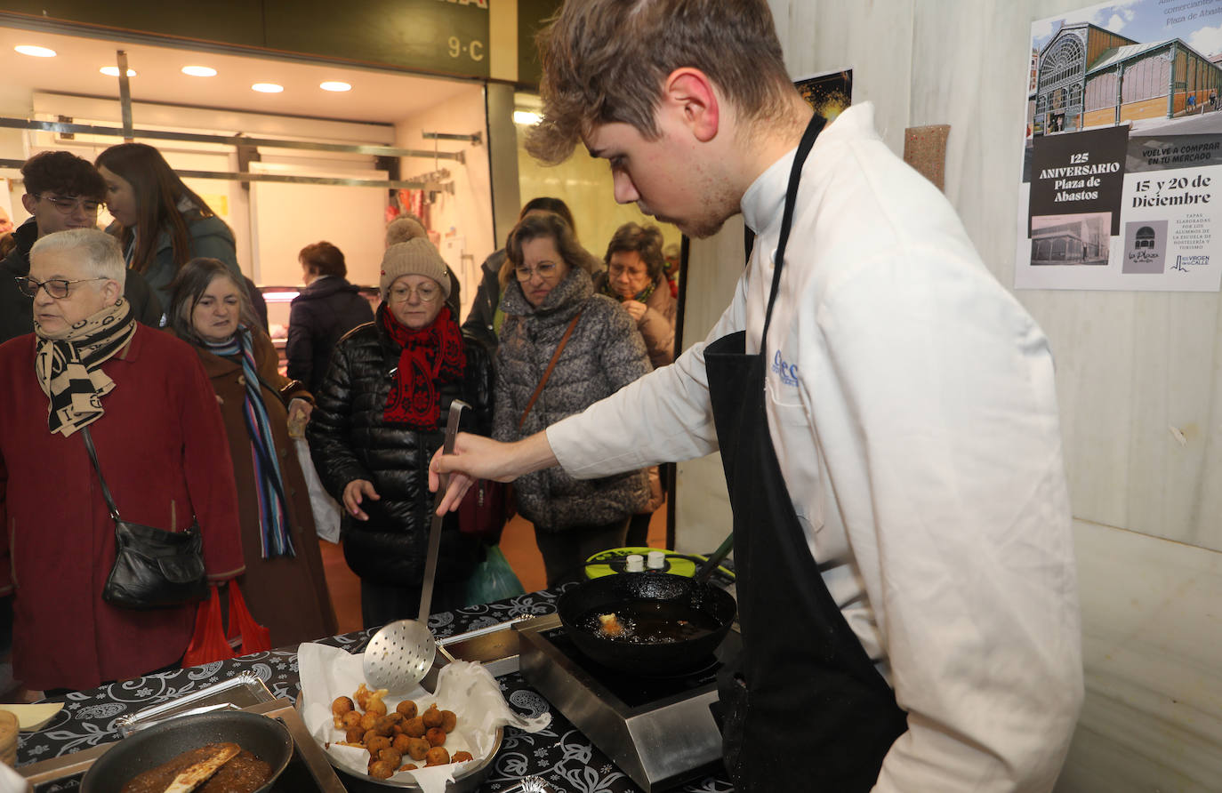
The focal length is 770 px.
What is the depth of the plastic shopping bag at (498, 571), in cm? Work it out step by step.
Endpoints: (494, 545), (494, 602)
Physical size ≈ 18.9 cm
Size in pixels = 602 - 545 = 57 px
Depth = focal length * physical size / size in pixels = 770 * 18.9 / 57 = 255.3 cm
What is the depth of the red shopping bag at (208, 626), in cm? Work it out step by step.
Endpoints: (212, 586), (212, 662)
Physical size ≈ 20.0 cm
Size in pixels = 662 - 586 = 76 px
Depth = focal length * physical size / size in pixels = 770 * 20.0 / 76 = 202.6 cm
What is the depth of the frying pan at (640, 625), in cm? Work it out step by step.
Endpoints: (557, 615), (735, 615)
Physical size ≈ 30.3 cm
Size in pixels = 735 - 557 = 178 px
Depth = focal length * physical size / size in pixels = 770 * 30.3 / 178 = 131.1 cm
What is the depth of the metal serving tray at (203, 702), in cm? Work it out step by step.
Endpoints: (115, 724), (265, 685)
Physical size ≈ 25.2 cm
Size in pixels = sqrt((265 - 115)^2 + (724 - 685)^2) = 155 px
Depth = focal length * physical size / size in pixels = 770 * 25.2 / 155 = 125.2 cm
